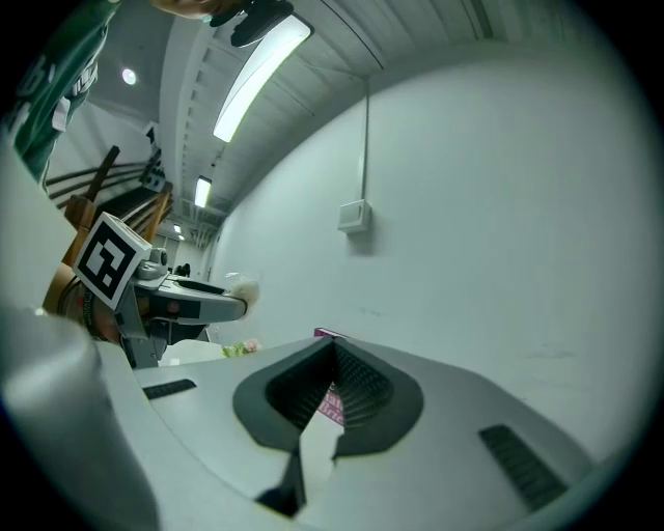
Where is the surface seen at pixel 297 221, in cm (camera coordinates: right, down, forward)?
(-17.0, -20.2, 72.9)

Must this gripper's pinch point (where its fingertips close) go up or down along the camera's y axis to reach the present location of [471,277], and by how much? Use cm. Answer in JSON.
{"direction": "up", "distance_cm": 2.5}

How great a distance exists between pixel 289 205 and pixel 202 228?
167.72 inches

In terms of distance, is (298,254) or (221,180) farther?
(221,180)

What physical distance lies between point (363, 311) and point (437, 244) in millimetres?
243

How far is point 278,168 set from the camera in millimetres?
1208

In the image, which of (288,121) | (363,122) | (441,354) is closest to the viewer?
(441,354)

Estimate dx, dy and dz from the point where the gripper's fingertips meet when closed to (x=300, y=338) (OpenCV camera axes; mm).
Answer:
(-109, 220, 418)

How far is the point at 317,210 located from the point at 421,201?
0.411 metres

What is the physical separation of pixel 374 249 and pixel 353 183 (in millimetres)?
284

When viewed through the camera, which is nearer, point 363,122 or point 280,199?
point 363,122

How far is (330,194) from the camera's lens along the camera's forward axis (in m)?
0.605

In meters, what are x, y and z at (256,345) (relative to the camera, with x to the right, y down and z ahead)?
(-0.315, 0.345, 0.566)

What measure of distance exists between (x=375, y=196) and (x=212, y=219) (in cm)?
431.4

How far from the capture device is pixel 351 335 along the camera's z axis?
1.310 ft

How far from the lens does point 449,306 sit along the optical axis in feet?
0.866

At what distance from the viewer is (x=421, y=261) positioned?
1.061ft

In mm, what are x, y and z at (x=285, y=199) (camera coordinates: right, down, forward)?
(-287, -392, 900)

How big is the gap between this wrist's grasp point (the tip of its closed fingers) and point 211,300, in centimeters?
12.0

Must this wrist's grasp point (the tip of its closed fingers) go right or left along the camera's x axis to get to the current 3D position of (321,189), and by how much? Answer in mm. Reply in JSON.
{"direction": "left", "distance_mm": 44}

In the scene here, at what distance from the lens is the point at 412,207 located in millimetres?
363

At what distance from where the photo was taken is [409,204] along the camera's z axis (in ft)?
1.217

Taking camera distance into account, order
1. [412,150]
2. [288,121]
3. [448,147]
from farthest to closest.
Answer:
[288,121], [412,150], [448,147]

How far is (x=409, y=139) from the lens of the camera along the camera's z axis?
403 millimetres

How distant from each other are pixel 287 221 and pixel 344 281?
0.518m

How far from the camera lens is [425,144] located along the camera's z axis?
0.361 meters
